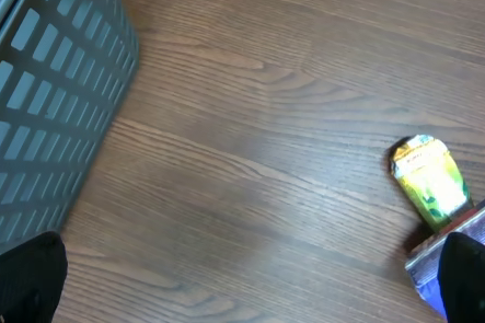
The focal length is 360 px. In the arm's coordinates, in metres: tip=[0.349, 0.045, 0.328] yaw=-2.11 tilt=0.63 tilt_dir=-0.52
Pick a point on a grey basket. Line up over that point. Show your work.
Grey basket: at (3, 93)
Going straight down, the gripper lands at: (248, 204)
Offset right in the picture ≈ -0.153 m
Offset up in the picture ≈ 0.074 m
Picture right, in the arm's axes = (cos(yaw), sin(yaw)) = (cos(-2.11), sin(-2.11)) = (-0.513, -0.858)
Picture up, in the arm's axes = (-sin(yaw), cos(yaw)) = (0.858, -0.513)
Move = offset right × picture right + offset up × picture up = -0.153 × (-0.513, -0.858) + 0.074 × (0.858, -0.513) = (0.142, 0.093) m
Goal = tip + move = (0.349, 0.045) + (0.142, 0.093) = (0.491, 0.138) m
Length of the move = √(0.142² + 0.093²) = 0.170 m
Lined up to begin with (within 0.02 m)? 0.170 ≥ 0.02, so no
